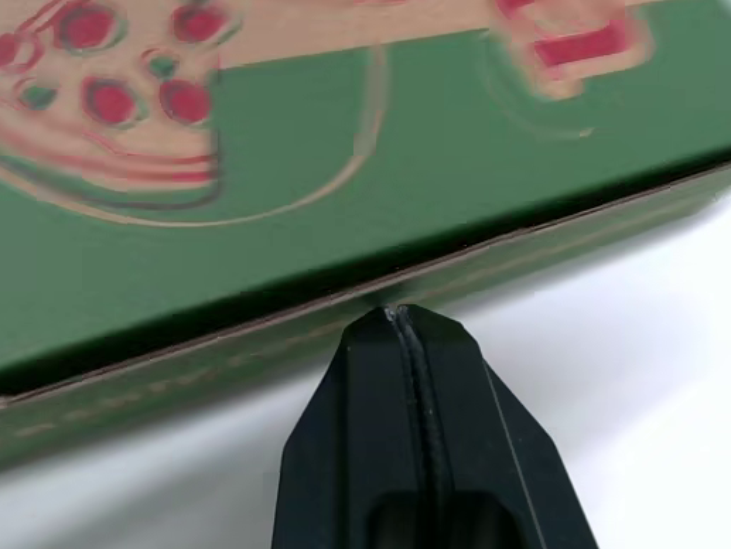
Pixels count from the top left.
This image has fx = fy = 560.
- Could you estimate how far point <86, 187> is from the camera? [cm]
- 7.9cm
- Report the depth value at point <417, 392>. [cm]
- 6.9cm
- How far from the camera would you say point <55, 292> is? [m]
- 0.072m
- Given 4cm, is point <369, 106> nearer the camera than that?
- no
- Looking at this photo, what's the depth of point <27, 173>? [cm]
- 7.9cm
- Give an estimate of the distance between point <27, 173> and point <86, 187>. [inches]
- 0.3in
